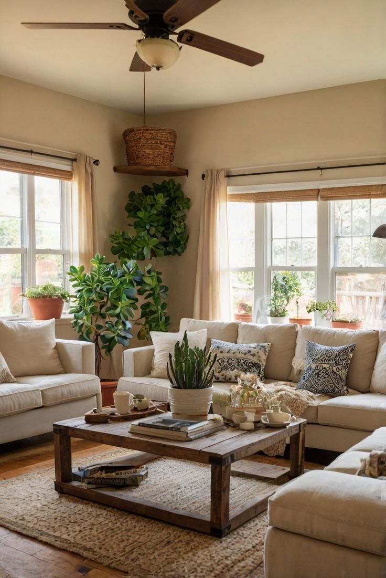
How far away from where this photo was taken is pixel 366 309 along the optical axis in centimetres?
538

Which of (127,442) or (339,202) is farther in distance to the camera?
(339,202)

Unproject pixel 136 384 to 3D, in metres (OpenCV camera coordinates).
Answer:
(-0.44, 0.75, 4.65)

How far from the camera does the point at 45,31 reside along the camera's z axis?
162 inches

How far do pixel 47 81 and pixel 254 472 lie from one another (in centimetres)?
380

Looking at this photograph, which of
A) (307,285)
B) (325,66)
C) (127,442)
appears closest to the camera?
(127,442)

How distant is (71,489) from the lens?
3.33 m

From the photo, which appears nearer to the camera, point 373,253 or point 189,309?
point 373,253

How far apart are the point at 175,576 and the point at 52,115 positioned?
4354 millimetres

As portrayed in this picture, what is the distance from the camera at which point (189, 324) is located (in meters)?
5.26

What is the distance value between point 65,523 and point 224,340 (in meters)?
2.36

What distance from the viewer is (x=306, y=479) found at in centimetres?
226

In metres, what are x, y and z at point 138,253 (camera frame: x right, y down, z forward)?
(-0.55, -0.36, 6.00)

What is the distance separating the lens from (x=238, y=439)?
2.98 meters

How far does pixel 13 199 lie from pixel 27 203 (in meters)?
0.13

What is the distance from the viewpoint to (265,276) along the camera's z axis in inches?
235

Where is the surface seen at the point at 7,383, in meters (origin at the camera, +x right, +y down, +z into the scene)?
(-1.35, 0.69, 4.33)

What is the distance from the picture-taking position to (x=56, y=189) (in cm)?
574

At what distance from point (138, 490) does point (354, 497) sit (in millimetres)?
1646

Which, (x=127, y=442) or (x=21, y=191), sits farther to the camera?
(x=21, y=191)

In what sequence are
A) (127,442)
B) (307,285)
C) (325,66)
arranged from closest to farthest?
(127,442) < (325,66) < (307,285)

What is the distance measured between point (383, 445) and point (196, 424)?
36.0 inches

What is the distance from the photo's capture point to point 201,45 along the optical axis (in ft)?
10.5
